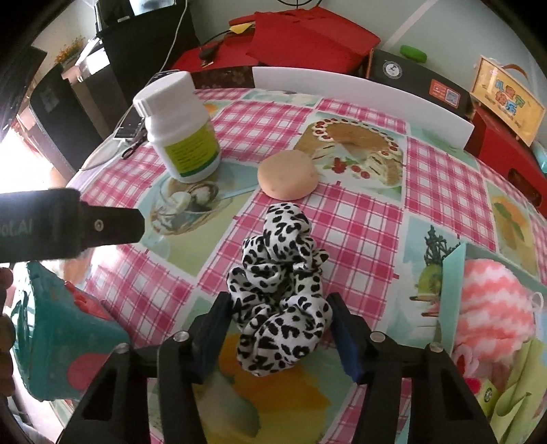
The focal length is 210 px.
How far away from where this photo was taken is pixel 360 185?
163 millimetres

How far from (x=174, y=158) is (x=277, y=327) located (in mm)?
151

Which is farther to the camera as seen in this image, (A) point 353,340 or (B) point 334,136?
(B) point 334,136

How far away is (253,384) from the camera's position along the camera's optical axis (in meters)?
0.100

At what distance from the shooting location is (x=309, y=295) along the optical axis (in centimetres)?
9.3

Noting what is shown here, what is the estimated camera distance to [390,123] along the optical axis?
206 millimetres

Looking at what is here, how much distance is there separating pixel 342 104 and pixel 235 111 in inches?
5.62

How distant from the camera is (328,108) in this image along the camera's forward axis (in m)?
0.225

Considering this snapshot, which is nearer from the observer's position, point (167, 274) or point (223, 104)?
point (167, 274)

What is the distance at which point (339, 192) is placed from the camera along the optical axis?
16.2 cm

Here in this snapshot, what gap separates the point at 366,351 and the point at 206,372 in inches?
2.48

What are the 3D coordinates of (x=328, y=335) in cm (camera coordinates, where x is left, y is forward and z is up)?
(-3.0, 11.2, -5.5)

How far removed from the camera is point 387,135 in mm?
194

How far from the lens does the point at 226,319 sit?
9.8cm

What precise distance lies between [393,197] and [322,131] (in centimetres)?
10.7

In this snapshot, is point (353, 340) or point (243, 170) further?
point (243, 170)

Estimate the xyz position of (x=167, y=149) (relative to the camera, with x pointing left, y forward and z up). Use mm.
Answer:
(89, 141, 73)
